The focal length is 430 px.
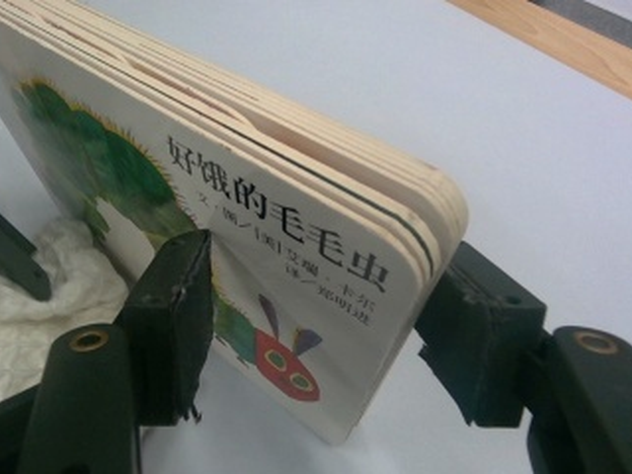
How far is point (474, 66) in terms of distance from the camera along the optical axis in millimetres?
317

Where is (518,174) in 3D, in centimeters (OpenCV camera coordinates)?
(11.3, -3.5, 25.4)

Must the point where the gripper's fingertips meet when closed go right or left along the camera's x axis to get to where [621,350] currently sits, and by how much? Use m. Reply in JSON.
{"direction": "right", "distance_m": 0.046}

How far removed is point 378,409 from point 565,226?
5.52 inches

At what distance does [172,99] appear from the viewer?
0.076m

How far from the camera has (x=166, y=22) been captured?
0.351 meters

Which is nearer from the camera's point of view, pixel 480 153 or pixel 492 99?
pixel 480 153

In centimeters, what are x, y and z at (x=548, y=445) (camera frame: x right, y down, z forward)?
(3.4, 3.1, 6.7)

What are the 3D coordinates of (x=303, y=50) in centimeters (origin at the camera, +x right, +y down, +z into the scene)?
(-1.0, -14.3, 32.7)

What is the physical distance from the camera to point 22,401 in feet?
0.187

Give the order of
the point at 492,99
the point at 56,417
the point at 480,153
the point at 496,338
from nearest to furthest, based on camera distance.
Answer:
the point at 56,417 → the point at 496,338 → the point at 480,153 → the point at 492,99

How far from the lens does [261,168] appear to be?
66 mm

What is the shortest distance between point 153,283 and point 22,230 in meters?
0.196

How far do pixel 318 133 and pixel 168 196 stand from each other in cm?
4.1

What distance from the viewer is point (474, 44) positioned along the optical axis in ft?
1.098

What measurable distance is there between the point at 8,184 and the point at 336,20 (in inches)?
10.78

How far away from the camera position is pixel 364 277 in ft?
0.223

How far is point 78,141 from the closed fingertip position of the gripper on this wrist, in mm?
73

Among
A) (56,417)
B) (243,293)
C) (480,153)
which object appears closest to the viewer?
(56,417)

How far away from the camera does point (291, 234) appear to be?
7.2cm

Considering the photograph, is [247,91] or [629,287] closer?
[247,91]

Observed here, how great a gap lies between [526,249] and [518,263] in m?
0.010

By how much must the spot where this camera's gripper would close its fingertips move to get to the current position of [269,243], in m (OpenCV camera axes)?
(-0.006, -0.005, -0.034)

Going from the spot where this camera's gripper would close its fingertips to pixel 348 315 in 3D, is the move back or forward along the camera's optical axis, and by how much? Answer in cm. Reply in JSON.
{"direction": "back", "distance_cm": 3.5}

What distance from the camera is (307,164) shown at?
0.065 meters

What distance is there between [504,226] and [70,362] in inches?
8.62

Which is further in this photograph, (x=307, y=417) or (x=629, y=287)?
(x=629, y=287)
